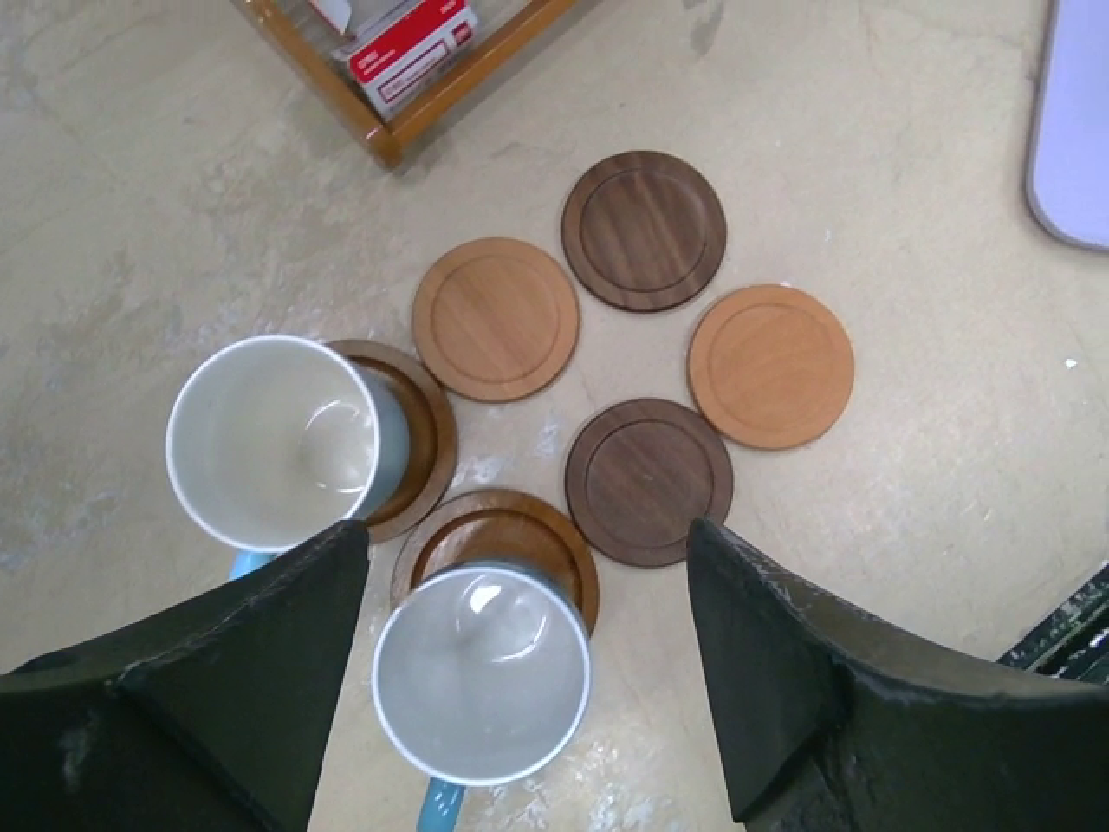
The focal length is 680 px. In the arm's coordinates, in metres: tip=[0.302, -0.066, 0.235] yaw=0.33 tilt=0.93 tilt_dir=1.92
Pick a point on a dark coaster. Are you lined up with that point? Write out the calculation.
Dark coaster: at (645, 226)
Spot straight below the gripper: (550, 507)
Offset right in the picture ≈ 0.052 m
Offset up in the picture ≈ 0.152 m
Picture right, in the arm's axes = (cos(yaw), sin(yaw)) = (cos(0.33), sin(0.33)) = (0.946, 0.324)
Picture up, in the arm's axes = (-sin(yaw), cos(yaw)) = (-0.324, 0.946)
Move = offset right · picture right + offset up · picture up = 0.052 · (0.946, 0.324) + 0.152 · (-0.324, 0.946) = (0.000, 0.161) m
Target = tip + move = (0.302, -0.066) + (0.000, 0.161) = (0.302, 0.095) m
Distance to move = √(0.000² + 0.161²) = 0.161 m
Lined up (within 0.02 m)? 0.161 ≥ 0.02, so no
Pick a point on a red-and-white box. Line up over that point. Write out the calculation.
Red-and-white box: at (409, 47)
Spot straight below the gripper: (550, 507)
Offset right in the picture ≈ -0.070 m
Offset up in the picture ≈ 0.230 m
Picture right, in the arm's axes = (cos(yaw), sin(yaw)) = (cos(0.33), sin(0.33)) = (0.946, 0.324)
Picture up, in the arm's axes = (-sin(yaw), cos(yaw)) = (-0.324, 0.946)
Move = offset right · picture right + offset up · picture up = -0.070 · (0.946, 0.324) + 0.230 · (-0.324, 0.946) = (-0.141, 0.195) m
Target = tip + move = (0.302, -0.066) + (-0.141, 0.195) = (0.161, 0.129) m
Distance to move = √((-0.141)² + 0.195²) = 0.241 m
Already lined up (within 0.02 m)? 0.241 ≥ 0.02, so no
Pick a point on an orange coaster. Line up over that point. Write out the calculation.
Orange coaster: at (494, 312)
Spot straight below the gripper: (550, 507)
Offset right in the picture ≈ -0.030 m
Offset up in the picture ≈ 0.103 m
Picture right, in the arm's axes = (cos(yaw), sin(yaw)) = (cos(0.33), sin(0.33)) = (0.946, 0.324)
Picture up, in the arm's axes = (-sin(yaw), cos(yaw)) = (-0.324, 0.946)
Move = offset right · picture right + offset up · picture up = -0.030 · (0.946, 0.324) + 0.103 · (-0.324, 0.946) = (-0.062, 0.088) m
Target = tip + move = (0.302, -0.066) + (-0.062, 0.088) = (0.240, 0.022) m
Distance to move = √((-0.062)² + 0.088²) = 0.108 m
Already lined up (within 0.02 m)? 0.108 ≥ 0.02, so no
